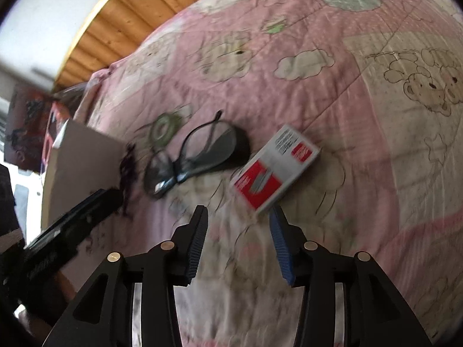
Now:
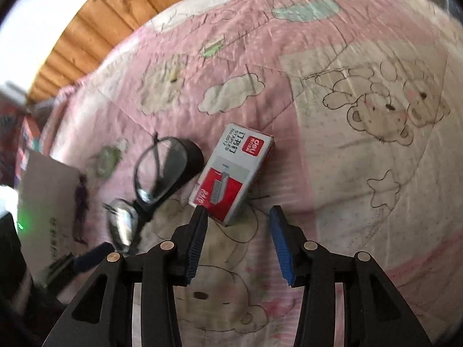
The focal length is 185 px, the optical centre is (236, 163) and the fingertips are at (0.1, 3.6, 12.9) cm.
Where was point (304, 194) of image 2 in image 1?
[381, 145]
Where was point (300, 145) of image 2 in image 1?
[372, 107]
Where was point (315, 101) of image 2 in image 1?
[378, 75]
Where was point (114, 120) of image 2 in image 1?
[170, 90]
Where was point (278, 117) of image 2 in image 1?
[351, 85]
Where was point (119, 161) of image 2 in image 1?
[181, 125]
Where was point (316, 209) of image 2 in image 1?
[391, 158]
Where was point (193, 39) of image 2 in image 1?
[250, 19]
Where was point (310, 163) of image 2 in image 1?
[382, 121]
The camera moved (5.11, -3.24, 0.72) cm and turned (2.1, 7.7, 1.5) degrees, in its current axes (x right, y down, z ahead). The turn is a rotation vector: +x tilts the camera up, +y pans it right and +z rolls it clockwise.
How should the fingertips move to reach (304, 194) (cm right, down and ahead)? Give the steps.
Match in image 1: (381, 145)
Lens distortion: too large to triangulate
Estimated depth: about 12.0 cm
Right of the camera: about 4.6 cm
Down from the camera: about 2.1 cm
From the fingertips = (right, down, depth) - fingertips = (4.6, 2.1, 12.0) - (0.1, 3.6, 12.9) = (4.5, -1.5, -0.9) cm
Between the fingers? maybe
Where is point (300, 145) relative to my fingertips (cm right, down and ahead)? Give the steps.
Match in image 1: (372, 107)
Lens distortion: too large to triangulate
Estimated depth: about 13.2 cm
Right of the camera = (x - centre x) * depth / focal length = (300 - 236) * 13.2 / 185 = 4.6 cm
Down from the camera = (y - centre y) * depth / focal length = (145 - 163) * 13.2 / 185 = -1.3 cm
From the fingertips = (right, down, depth) - fingertips = (4.6, -1.3, 13.2) - (0.1, 3.6, 12.9) = (4.5, -4.9, 0.3) cm
Between the fingers? no
